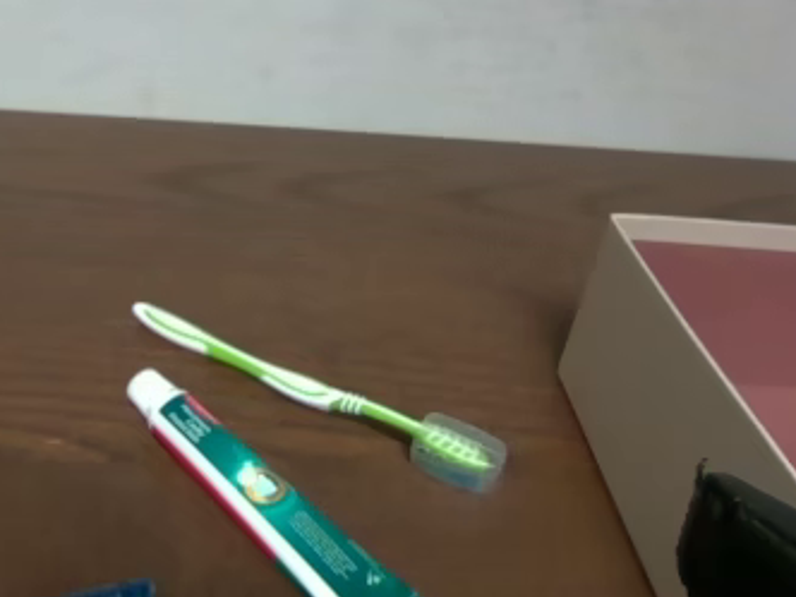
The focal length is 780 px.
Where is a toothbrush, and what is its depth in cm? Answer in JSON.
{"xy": [468, 454], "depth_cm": 31.6}
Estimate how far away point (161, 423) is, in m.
0.319
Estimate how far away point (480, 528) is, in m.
0.305
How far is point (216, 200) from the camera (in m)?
0.510
